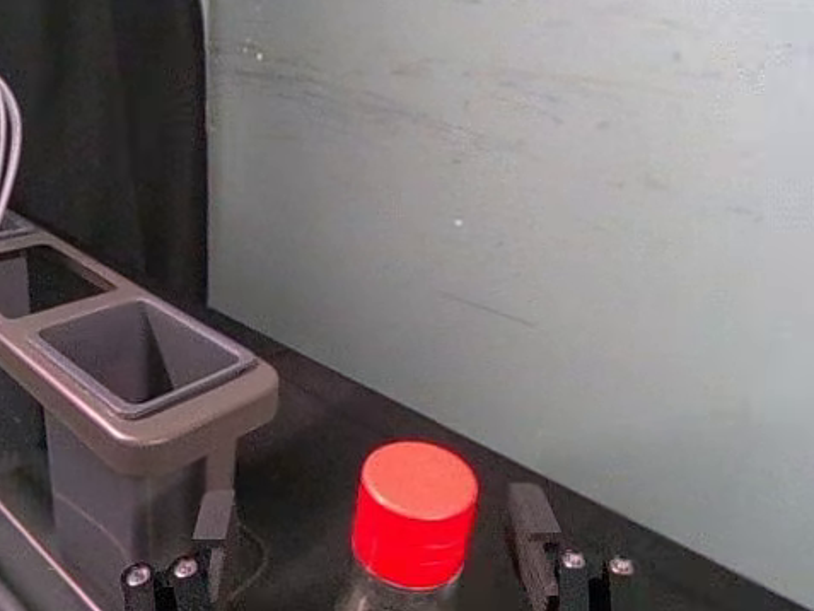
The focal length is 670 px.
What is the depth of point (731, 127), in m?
0.575
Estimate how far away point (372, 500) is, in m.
0.160
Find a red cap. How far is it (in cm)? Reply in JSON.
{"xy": [417, 490], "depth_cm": 16.2}
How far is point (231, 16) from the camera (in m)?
0.900
